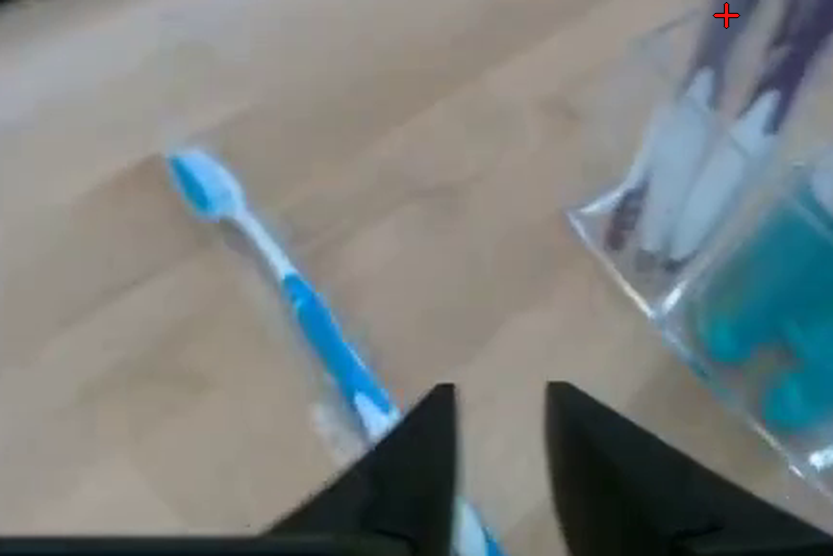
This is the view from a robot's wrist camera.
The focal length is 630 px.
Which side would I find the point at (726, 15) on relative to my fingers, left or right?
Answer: Right
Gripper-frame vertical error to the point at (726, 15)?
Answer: Up 7.1 centimeters
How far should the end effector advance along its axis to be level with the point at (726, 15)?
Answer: 11.0 centimeters
